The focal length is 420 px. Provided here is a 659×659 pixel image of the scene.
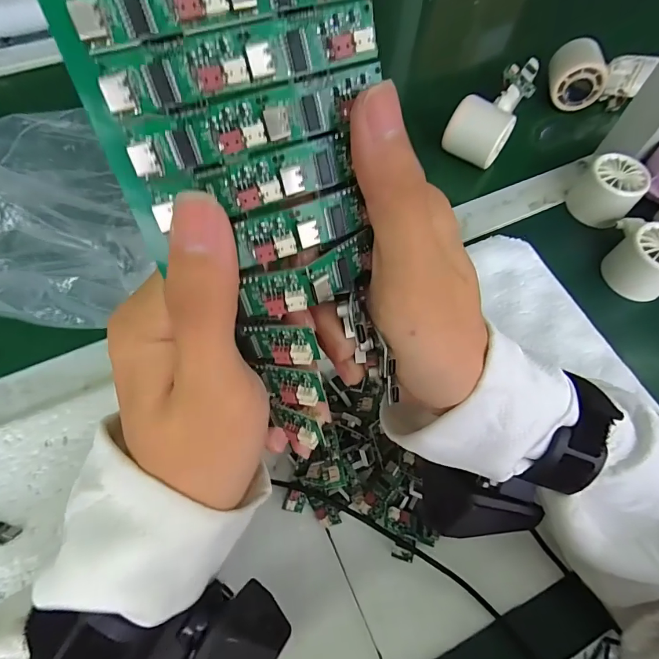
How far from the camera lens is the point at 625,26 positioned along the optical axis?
753 mm

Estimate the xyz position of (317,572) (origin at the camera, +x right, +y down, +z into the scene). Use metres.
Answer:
(-0.008, 0.157, 0.273)

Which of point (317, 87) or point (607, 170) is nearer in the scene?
point (317, 87)

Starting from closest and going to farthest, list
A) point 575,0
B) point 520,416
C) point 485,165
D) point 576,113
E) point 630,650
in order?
point 520,416 → point 630,650 → point 485,165 → point 576,113 → point 575,0

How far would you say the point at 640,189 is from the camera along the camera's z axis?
1.260ft

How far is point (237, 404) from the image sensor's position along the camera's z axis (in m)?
0.136

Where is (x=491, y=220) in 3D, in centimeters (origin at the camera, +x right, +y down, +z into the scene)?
(16.1, -10.9, 41.9)

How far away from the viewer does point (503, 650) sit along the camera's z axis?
0.853 ft

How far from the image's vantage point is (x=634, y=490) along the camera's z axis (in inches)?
8.13

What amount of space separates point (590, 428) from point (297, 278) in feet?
0.505

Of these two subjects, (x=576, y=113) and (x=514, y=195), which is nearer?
(x=514, y=195)

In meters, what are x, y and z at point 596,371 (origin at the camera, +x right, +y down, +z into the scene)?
(0.216, 0.034, 0.341)

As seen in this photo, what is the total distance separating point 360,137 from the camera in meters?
0.124

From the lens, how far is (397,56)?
0.703 meters

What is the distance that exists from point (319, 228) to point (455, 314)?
0.182 ft

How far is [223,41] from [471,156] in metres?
0.375

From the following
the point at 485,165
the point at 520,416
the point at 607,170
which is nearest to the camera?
the point at 520,416

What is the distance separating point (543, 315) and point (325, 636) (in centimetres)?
29.1

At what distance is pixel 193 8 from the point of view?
0.107 m

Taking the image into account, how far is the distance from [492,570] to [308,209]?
0.851 ft

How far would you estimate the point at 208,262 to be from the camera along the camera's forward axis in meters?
0.122

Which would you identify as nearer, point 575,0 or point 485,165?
point 485,165

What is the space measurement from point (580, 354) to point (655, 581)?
0.181m
